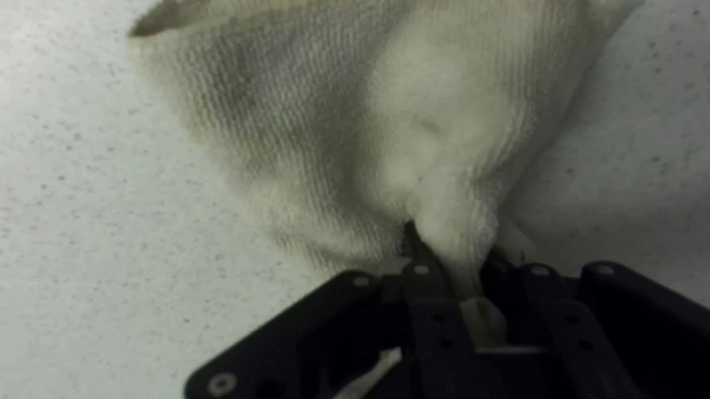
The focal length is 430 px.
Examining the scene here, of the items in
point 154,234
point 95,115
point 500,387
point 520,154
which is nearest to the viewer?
point 500,387

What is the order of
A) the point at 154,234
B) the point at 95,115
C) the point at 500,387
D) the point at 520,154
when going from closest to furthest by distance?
1. the point at 500,387
2. the point at 520,154
3. the point at 95,115
4. the point at 154,234

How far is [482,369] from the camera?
0.267 feet

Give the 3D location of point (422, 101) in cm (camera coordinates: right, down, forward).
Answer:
(2.3, -3.3, 14.6)

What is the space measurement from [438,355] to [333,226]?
3.16 inches

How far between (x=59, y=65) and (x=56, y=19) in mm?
16

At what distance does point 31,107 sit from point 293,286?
125 mm

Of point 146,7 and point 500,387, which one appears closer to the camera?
point 500,387

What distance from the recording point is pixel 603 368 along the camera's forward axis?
0.081 meters

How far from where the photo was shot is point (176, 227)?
0.184 m

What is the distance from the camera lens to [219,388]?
0.084m

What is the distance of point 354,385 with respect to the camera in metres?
0.118

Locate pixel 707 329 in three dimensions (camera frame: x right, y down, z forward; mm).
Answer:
(81, 30, 100)

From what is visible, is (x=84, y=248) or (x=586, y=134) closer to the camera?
(x=586, y=134)

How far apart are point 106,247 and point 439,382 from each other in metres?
0.168

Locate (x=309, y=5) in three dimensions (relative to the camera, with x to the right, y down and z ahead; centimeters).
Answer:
(-1.4, -6.0, 13.3)

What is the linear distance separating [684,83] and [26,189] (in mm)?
255

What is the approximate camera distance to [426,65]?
14.1cm

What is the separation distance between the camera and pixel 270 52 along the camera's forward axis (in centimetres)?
13.6

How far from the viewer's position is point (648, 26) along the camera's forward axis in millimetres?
141

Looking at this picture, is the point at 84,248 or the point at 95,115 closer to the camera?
the point at 95,115

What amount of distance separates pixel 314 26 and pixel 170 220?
0.336 feet

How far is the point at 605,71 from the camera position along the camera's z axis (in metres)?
0.148
